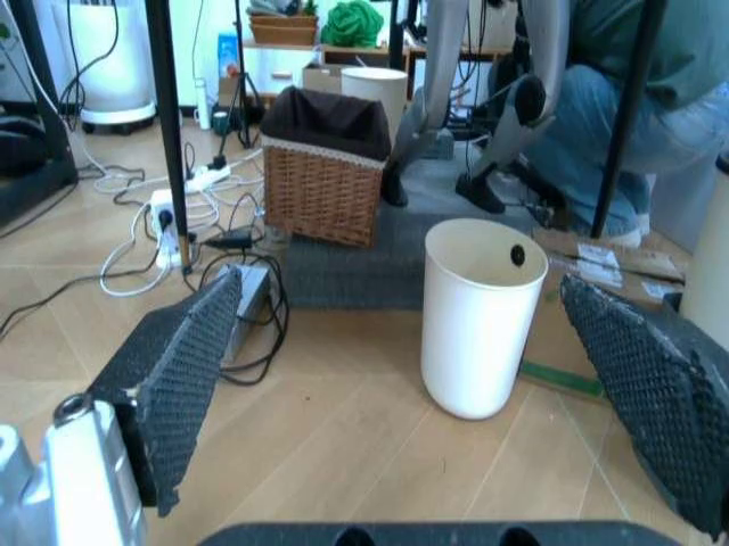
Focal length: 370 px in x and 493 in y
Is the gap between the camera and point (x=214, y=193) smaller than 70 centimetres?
No
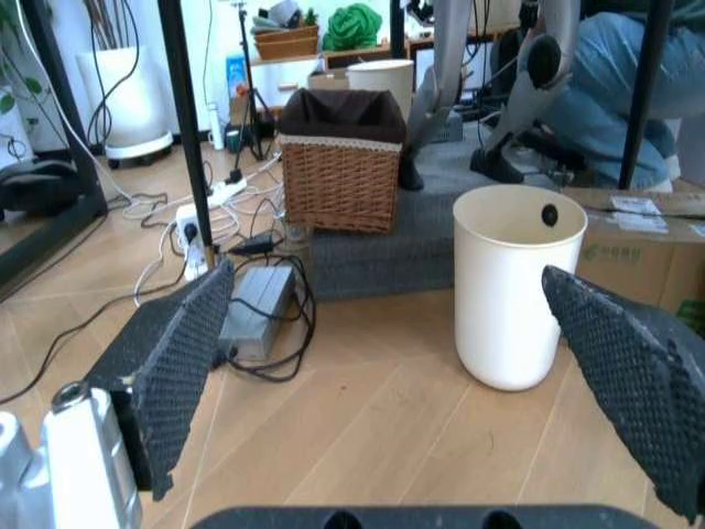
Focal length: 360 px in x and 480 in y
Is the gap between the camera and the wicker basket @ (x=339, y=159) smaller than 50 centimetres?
No
